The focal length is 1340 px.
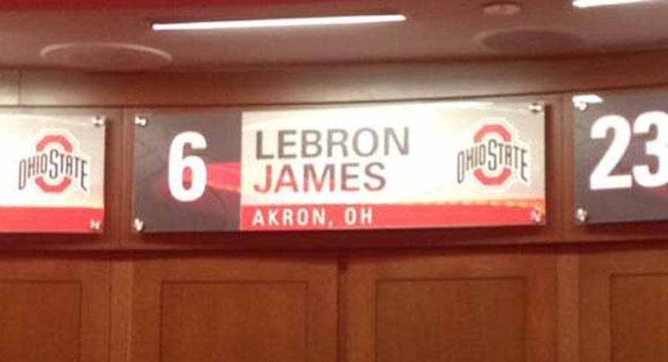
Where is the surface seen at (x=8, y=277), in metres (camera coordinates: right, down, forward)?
(-1.13, 0.33, 4.62)

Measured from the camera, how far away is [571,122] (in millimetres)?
4316

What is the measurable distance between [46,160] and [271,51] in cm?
90

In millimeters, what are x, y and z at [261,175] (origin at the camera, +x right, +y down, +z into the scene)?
(-247, -19, 4531)

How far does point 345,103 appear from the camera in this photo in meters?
4.52

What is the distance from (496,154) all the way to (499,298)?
0.47m

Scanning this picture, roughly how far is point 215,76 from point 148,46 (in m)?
0.38

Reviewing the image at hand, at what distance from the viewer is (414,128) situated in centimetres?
444

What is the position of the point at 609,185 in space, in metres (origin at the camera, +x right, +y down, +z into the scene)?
(0.87, 0.01, 4.22)

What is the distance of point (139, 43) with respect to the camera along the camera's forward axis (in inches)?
168

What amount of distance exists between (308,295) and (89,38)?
1126 millimetres

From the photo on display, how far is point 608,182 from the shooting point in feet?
13.9

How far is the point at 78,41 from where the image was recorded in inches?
166

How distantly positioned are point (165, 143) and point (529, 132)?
4.08 ft

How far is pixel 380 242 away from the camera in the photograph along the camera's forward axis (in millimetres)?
4445

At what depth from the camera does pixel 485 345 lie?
432 centimetres

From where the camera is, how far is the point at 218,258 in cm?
458

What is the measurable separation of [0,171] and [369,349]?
4.63ft
